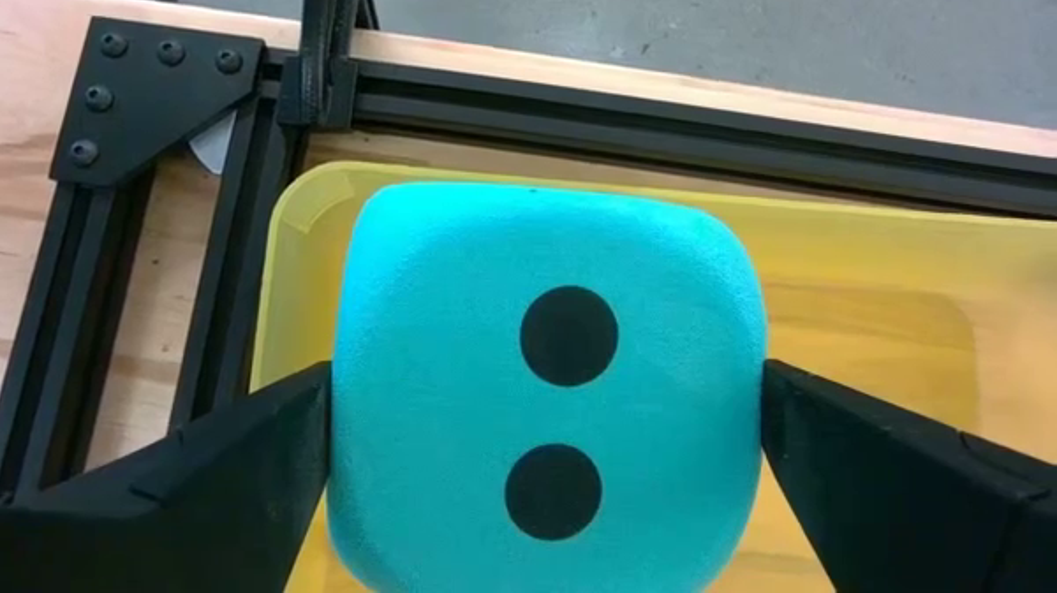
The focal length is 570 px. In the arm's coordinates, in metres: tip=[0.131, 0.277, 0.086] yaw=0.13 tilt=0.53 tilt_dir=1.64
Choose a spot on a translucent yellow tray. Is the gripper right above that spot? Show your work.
Translucent yellow tray: at (909, 296)
Where the gripper would land: (551, 380)
Error right in the picture ≈ 0.150 m
Error up in the picture ≈ 0.033 m
Picture right, in the arm's axes = (cos(yaw), sin(yaw)) = (cos(0.13), sin(0.13)) = (0.992, 0.130)
Picture up, in the arm's axes = (-sin(yaw), cos(yaw)) = (-0.130, 0.992)
Move = error right * picture right + error up * picture up = 0.150 * (0.992, 0.130) + 0.033 * (-0.130, 0.992) = (0.145, 0.052) m
Goal = tip + move = (0.131, 0.277) + (0.145, 0.052) = (0.276, 0.329) m
Distance to move = sqrt(0.145^2 + 0.052^2) = 0.154 m
Lined up (within 0.02 m)? 0.154 >= 0.02, so no
